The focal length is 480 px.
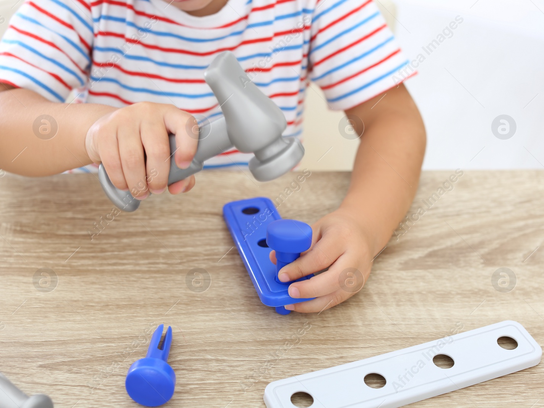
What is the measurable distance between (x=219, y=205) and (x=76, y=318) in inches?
9.7

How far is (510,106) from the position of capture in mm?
1535

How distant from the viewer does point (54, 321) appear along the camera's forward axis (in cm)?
46

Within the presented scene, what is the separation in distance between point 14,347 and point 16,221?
218mm

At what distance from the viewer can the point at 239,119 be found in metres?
0.41

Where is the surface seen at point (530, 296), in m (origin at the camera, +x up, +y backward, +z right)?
(-0.10, -0.52, 0.28)

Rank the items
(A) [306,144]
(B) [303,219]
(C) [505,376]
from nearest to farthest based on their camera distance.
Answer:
(C) [505,376] → (B) [303,219] → (A) [306,144]

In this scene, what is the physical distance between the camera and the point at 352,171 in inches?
28.2

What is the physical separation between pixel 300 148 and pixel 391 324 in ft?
0.65

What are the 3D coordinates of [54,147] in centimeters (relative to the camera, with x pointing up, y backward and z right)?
(7, -59, -27)

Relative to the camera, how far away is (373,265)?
1.86 ft

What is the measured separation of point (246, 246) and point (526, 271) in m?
0.33

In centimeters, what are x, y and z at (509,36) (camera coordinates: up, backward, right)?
(50, -144, 71)

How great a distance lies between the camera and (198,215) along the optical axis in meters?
0.63

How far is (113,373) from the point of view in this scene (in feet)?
1.33

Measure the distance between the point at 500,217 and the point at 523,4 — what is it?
1059mm

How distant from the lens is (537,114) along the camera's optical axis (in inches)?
60.9

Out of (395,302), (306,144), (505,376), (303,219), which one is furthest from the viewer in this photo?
(306,144)

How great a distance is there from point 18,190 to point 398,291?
1.69 feet

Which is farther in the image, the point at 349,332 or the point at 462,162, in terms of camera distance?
the point at 462,162

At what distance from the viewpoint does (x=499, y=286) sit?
53 centimetres

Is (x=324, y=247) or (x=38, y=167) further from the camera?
(x=38, y=167)
